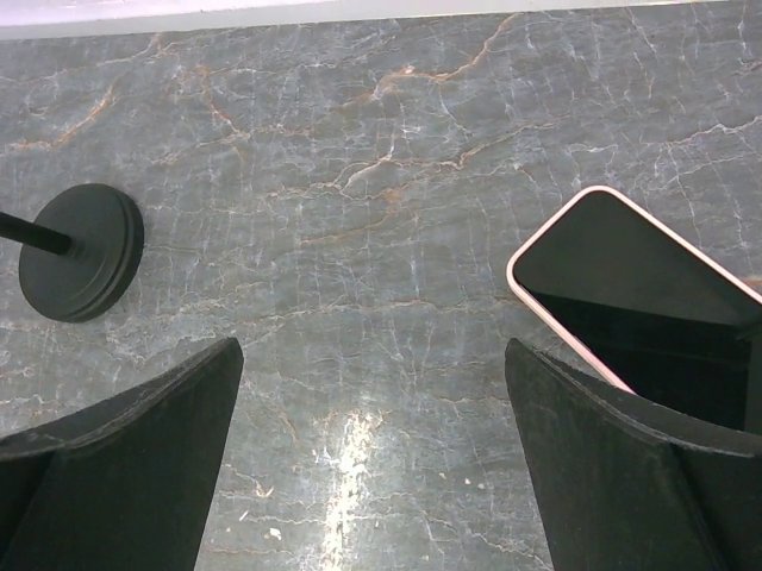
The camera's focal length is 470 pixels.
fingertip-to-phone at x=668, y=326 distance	6.3 inches
